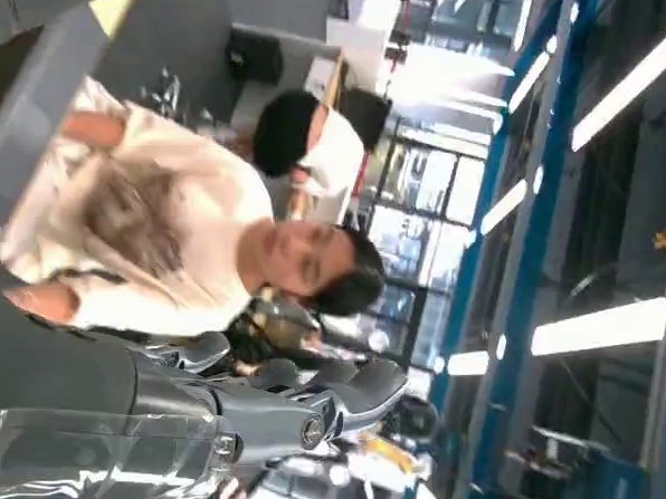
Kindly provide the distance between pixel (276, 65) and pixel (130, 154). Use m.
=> 2.31
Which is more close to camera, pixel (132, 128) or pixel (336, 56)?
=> pixel (132, 128)
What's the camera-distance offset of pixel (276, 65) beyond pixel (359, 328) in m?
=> 0.93
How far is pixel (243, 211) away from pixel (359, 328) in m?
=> 1.26
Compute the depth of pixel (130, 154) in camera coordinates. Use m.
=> 0.99
